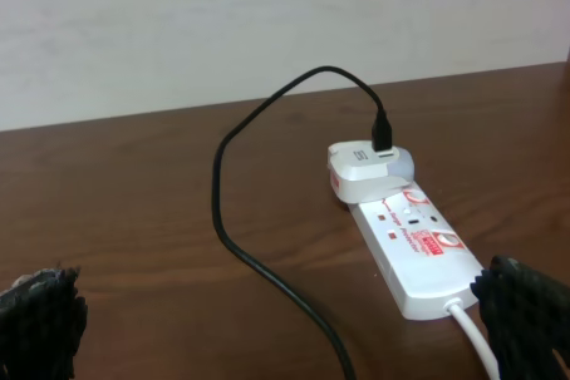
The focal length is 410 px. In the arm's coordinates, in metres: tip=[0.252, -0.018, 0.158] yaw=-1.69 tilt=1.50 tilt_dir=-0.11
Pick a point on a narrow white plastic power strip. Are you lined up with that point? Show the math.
Narrow white plastic power strip: pixel (428, 265)
Going straight down, the gripper lands: below the picture
Error right in the picture ≈ 0.101 m
Error up in the picture ≈ 0.147 m
Picture right, in the arm's axes = (cos(yaw), sin(yaw)) = (cos(-1.69), sin(-1.69)) = (-0.119, -0.993)
Picture up, in the arm's axes = (-sin(yaw), cos(yaw)) = (0.993, -0.119)
Move = error right × picture right + error up × picture up = 0.101 × (-0.119, -0.993) + 0.147 × (0.993, -0.119) = (0.134, -0.118) m
Target = tip + move = (0.252, -0.018) + (0.134, -0.118) = (0.386, -0.136) m
Distance to move = √(0.134² + (-0.118)²) = 0.179 m
Lined up (within 0.02 m)? 0.179 ≥ 0.02, so no
